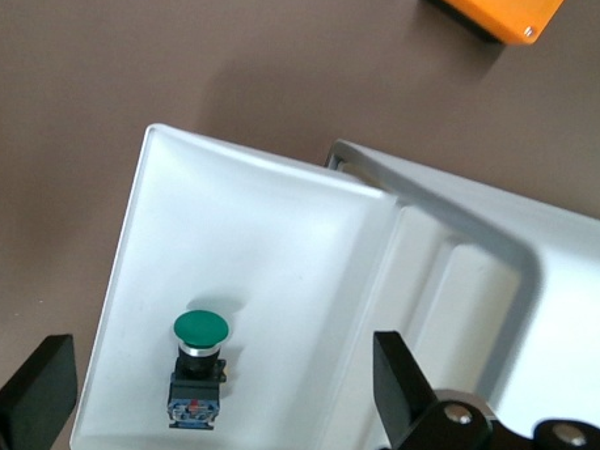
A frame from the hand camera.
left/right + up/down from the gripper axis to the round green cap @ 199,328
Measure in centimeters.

Go 2.7 centimeters to the left and 7.9 centimeters down.

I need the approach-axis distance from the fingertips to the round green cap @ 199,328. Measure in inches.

7.0 inches in the pointing direction.

